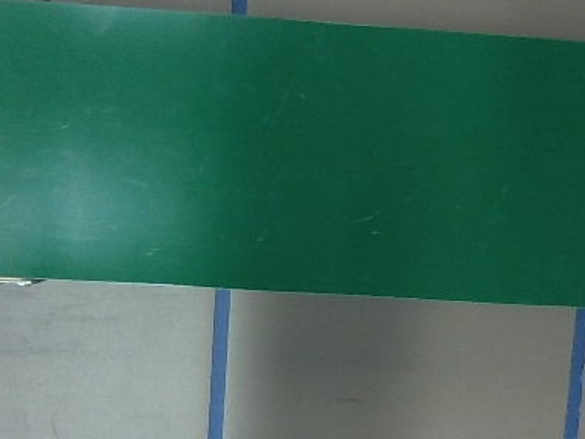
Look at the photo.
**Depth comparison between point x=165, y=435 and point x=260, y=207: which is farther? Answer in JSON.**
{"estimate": "point x=165, y=435"}

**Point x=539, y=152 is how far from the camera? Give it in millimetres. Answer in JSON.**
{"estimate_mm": 395}

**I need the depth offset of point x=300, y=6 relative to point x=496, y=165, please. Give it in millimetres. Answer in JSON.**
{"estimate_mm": 64}

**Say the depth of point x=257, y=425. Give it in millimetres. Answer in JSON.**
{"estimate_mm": 470}

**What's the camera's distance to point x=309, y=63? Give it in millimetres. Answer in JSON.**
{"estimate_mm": 388}

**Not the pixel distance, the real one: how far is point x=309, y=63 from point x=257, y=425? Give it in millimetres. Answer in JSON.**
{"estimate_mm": 239}

